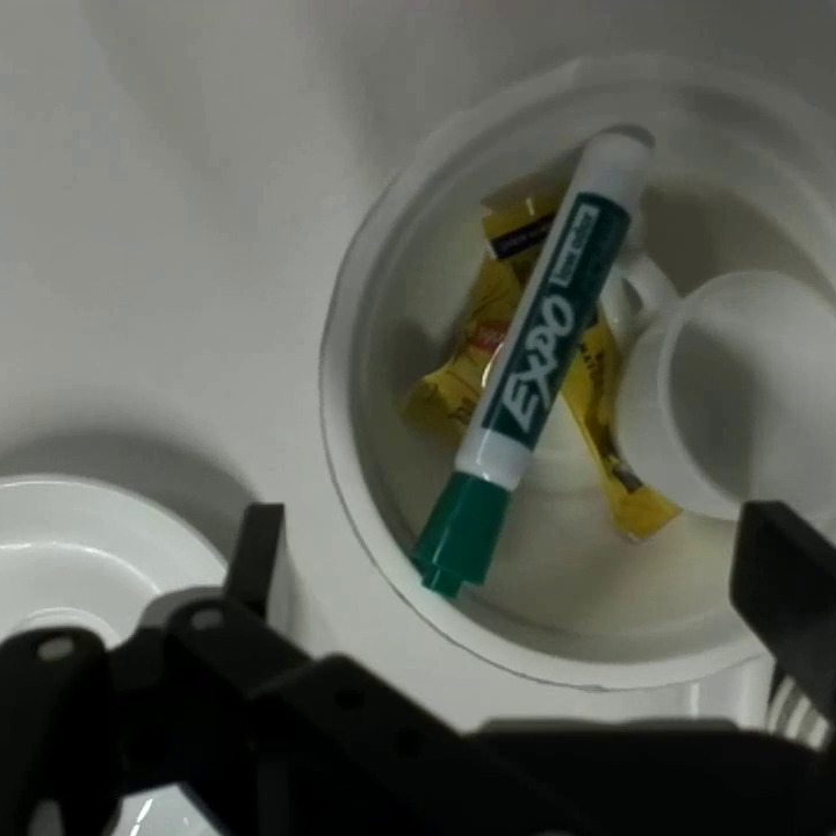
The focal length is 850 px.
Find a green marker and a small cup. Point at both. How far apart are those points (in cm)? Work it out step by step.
Green marker: at (541, 347), depth ≈ 18.9 cm
Small cup: at (804, 396), depth ≈ 20.3 cm
Offset in the image plane ≈ 6.6 cm
Depth offset = 20.3 - 18.9 = 1.4 cm
Total distance = √(offset in the image plane² + depth offset²) = √(6.6² + 1.4²) = 6.7 cm
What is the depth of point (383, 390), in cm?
21.4
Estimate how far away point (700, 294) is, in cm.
19.5
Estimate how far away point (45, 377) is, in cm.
23.7
